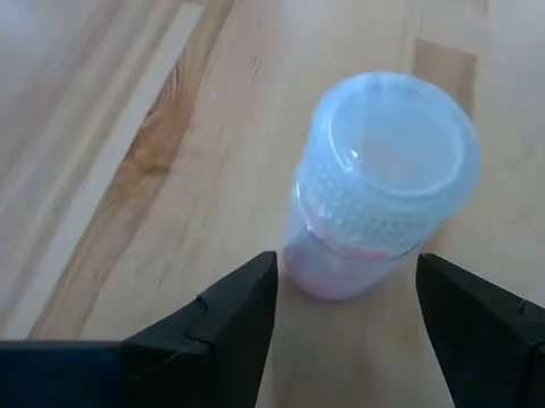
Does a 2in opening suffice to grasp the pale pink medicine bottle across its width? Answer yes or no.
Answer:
yes
